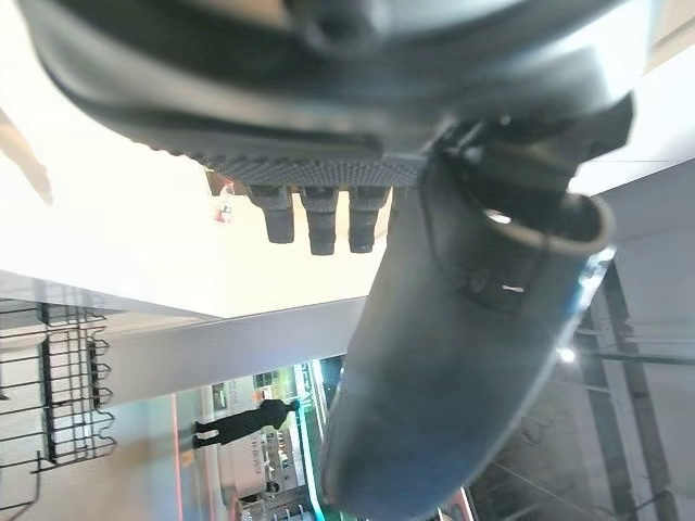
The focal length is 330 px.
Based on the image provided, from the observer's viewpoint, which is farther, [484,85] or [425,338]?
[425,338]

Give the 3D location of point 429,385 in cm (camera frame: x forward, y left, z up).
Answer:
(7.3, -1.5, -2.5)

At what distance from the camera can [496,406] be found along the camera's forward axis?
7.2cm

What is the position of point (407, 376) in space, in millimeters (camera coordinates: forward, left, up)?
(74, -10, -23)

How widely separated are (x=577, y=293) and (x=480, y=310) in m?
0.017

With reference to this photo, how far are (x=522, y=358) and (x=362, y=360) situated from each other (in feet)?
0.119

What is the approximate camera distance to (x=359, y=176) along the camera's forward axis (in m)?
0.069

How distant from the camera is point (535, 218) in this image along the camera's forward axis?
2.35 inches

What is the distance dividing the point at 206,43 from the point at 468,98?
0.119 feet

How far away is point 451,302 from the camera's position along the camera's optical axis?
64 mm

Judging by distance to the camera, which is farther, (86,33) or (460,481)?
(460,481)

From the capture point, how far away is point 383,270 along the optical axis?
7.4 cm

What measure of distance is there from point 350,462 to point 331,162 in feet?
0.268

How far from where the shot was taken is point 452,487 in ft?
0.289

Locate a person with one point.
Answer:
[245,418]

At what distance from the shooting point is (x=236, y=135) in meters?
0.055

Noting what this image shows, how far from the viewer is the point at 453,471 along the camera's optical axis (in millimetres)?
84
